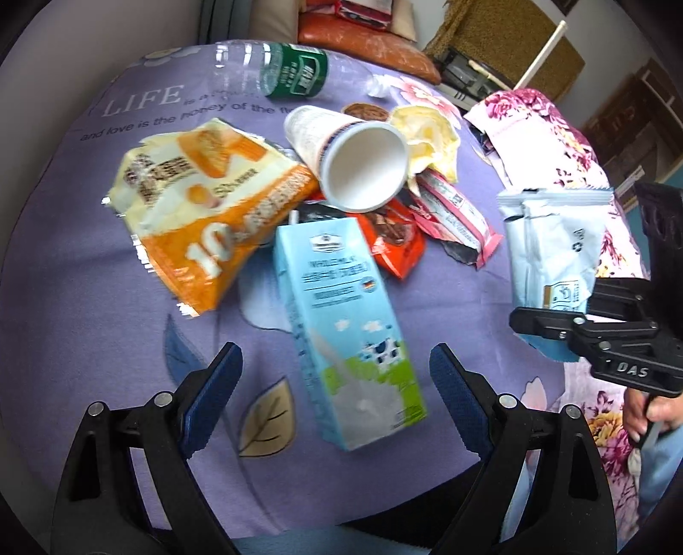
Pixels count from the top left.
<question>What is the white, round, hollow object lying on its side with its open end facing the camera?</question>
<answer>A white cup</answer>
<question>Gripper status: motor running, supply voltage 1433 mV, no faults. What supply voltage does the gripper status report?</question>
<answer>1433 mV</answer>
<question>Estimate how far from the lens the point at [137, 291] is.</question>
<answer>That's 129 millimeters.</answer>
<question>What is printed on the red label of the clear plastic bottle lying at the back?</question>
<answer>The bottle's label is green with white characters, not red.</answer>
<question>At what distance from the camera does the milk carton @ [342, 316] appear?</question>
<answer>Its depth is about 127 millimeters.</answer>
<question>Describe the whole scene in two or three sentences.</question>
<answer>A surface covered with a purple cloth printed with leaves, flowers and text holds a cluster of food packages, a carton, a white cup and a clear bottle. Two black gripper fingers reach in from the bottom edge, while another black gripper at the right holds a light blue packet. A floral fabric and some furniture are visible in the background.</answer>
